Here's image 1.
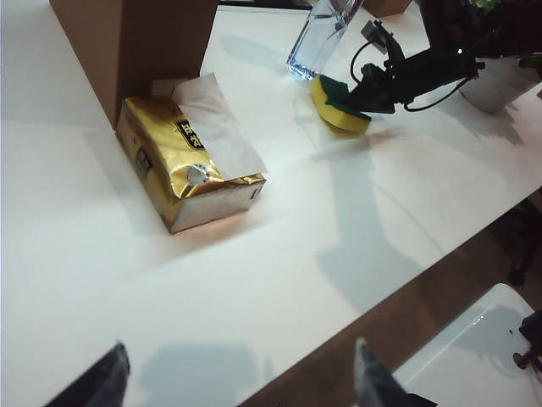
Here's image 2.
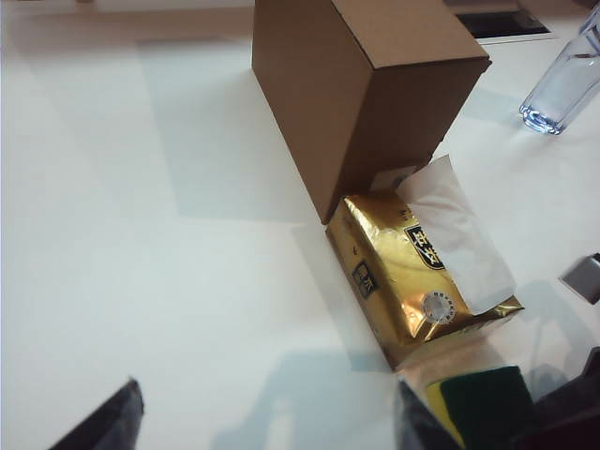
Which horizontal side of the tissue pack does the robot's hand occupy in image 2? left
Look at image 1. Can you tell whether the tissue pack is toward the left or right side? left
